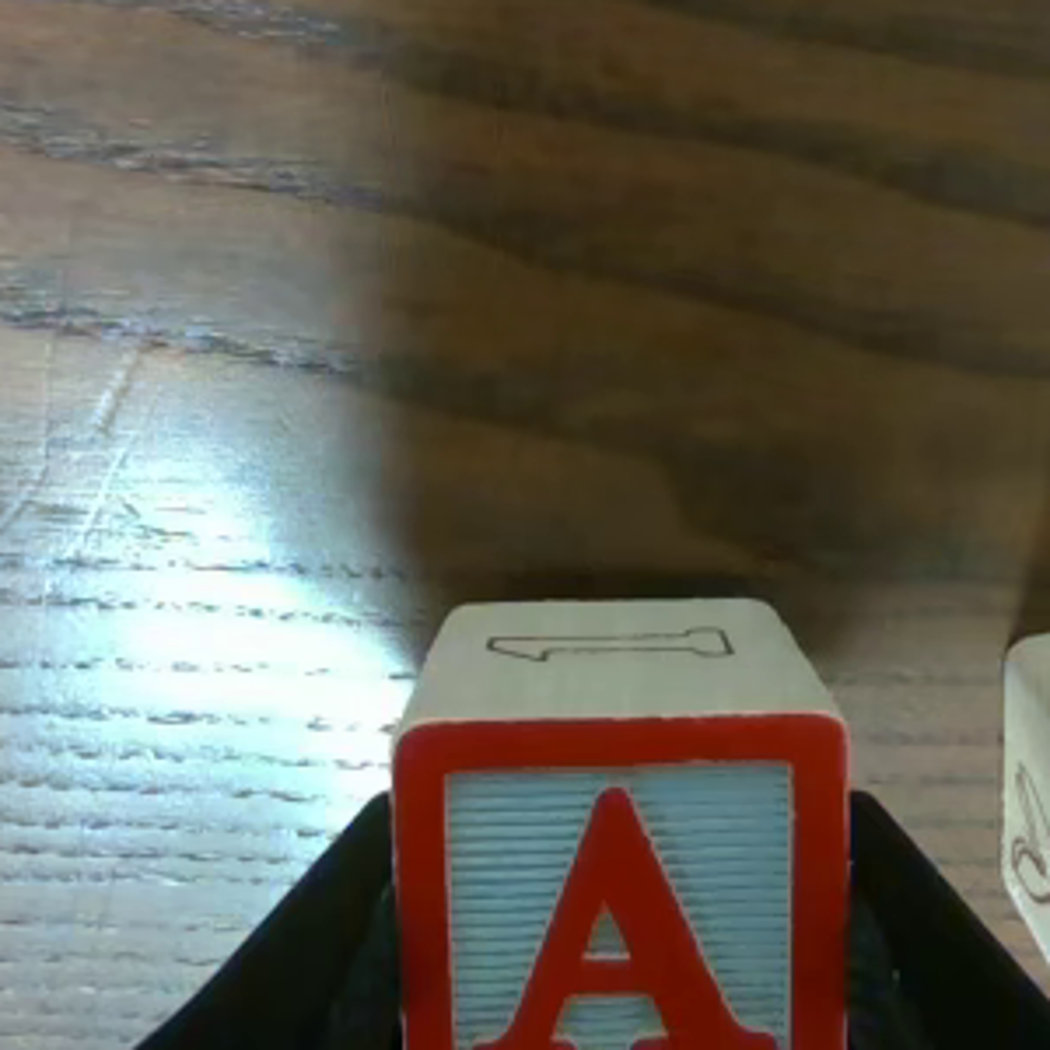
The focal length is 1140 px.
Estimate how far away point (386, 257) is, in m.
0.097
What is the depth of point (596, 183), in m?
0.096
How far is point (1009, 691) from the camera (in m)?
0.111
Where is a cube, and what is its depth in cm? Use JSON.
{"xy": [624, 729], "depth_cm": 7.2}
